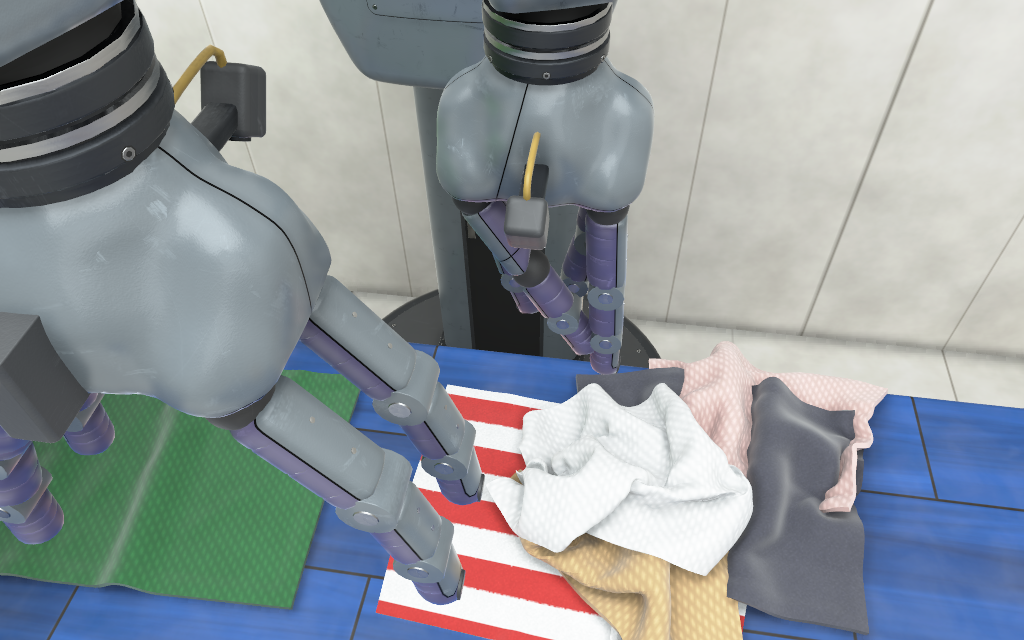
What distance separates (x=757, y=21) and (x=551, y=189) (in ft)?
3.31

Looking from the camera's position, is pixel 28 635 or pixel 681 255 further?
pixel 681 255

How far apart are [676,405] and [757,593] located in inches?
5.94

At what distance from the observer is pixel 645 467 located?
600mm

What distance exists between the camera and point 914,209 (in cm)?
143.2

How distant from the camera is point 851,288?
1.60 meters

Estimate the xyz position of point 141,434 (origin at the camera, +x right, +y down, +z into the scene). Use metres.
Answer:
(-0.327, 0.101, 0.676)

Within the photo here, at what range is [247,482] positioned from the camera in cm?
64.1

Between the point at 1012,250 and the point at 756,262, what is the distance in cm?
46.8

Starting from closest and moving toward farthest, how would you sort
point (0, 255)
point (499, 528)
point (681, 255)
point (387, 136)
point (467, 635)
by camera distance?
point (0, 255) < point (467, 635) < point (499, 528) < point (387, 136) < point (681, 255)

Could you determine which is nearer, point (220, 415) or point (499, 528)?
point (220, 415)

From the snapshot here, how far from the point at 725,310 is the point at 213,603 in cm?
134.4

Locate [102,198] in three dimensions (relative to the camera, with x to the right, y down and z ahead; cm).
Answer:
(-9.7, -2.9, 18.2)

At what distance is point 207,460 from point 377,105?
0.95 meters

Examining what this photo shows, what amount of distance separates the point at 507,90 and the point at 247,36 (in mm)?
1201

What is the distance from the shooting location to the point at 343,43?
2.396ft

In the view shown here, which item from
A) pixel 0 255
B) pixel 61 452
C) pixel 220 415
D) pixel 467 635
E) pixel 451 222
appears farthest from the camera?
pixel 451 222

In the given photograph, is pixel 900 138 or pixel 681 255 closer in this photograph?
pixel 900 138

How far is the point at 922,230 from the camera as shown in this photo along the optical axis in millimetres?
1463

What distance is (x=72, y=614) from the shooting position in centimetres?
57.2

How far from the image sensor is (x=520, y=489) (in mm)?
600

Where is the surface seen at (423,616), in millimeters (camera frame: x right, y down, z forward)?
(-65, 219, 564)

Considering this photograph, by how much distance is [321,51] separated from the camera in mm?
1382
